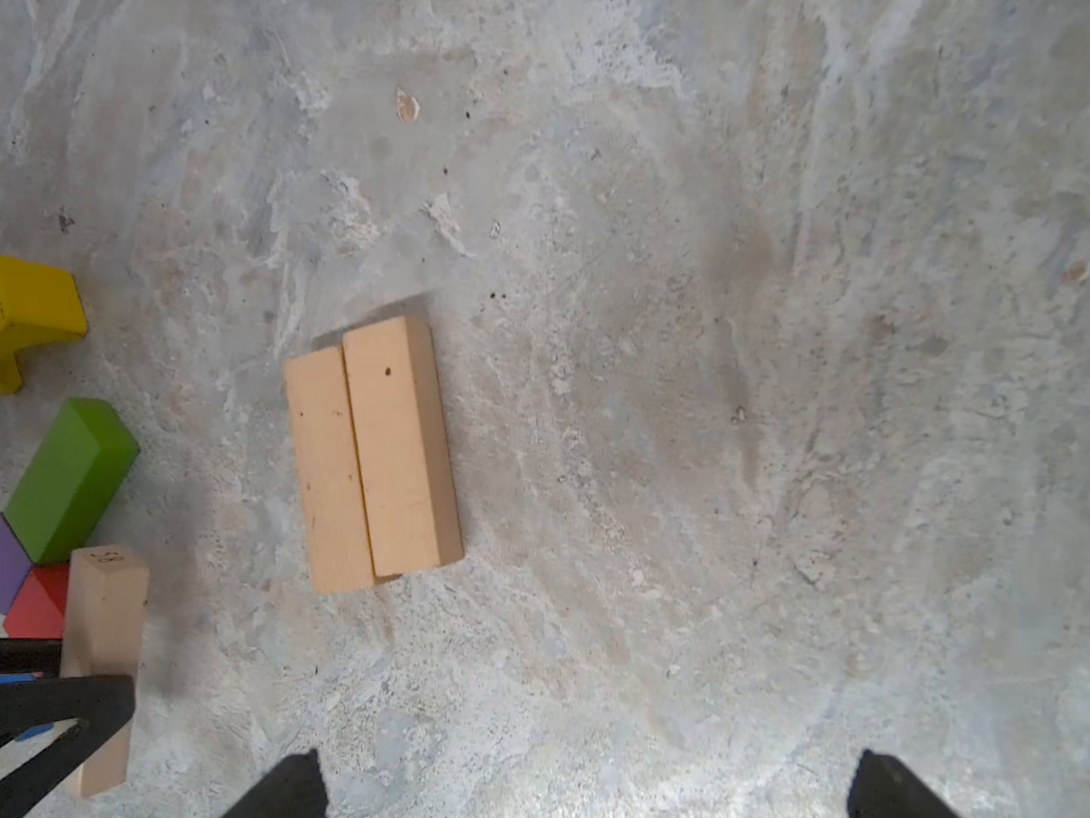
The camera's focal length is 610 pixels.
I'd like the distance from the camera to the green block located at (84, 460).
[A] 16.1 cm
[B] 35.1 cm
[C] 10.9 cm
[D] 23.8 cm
D
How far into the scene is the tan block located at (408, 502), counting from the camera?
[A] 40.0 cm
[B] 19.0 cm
B
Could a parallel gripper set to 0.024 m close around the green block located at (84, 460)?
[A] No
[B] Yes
A
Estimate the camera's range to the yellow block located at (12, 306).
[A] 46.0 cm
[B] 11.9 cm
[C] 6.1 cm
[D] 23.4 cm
D
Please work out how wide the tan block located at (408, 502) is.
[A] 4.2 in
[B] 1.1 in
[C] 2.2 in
B
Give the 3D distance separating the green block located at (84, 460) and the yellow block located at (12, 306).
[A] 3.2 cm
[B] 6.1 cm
B
